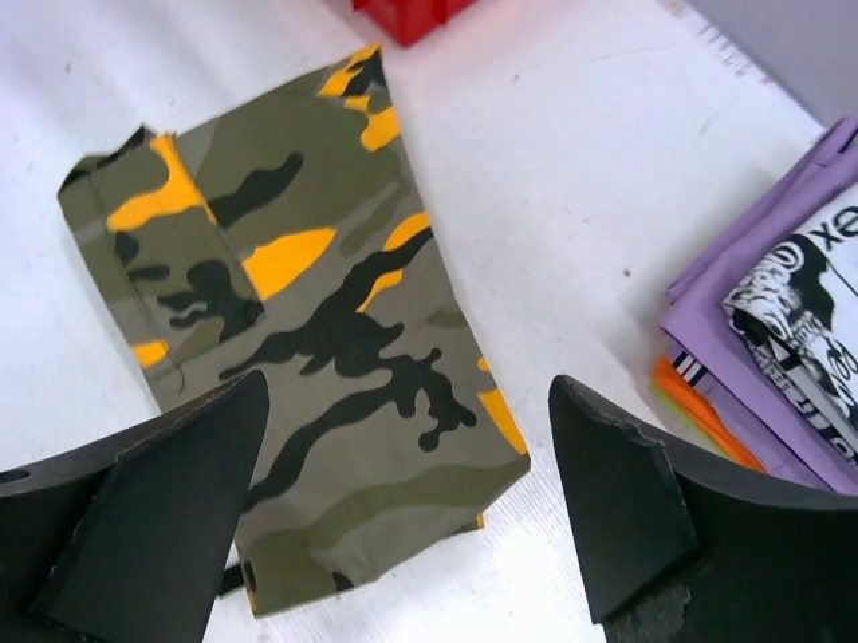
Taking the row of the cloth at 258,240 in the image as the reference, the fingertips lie below it.
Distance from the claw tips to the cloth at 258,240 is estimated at 27.2 cm.
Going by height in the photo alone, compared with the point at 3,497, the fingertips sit higher.
